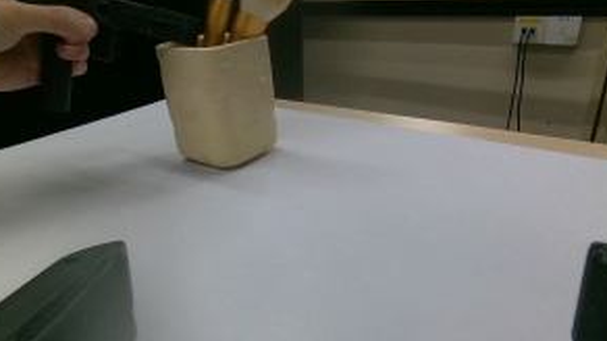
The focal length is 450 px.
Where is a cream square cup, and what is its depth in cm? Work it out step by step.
Pixel: (219, 86)
Endpoints: (213, 48), (223, 166)
Span in the image = √((223 − 213)² + (166 − 48)²) = 118 px
Real span ≈ 10.2 cm
Distance = focal length × real span / span in the image = 450 × 10.2 / 118 = 38.9 cm
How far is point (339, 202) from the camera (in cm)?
34.9
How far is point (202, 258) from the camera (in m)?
0.294
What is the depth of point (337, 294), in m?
0.252
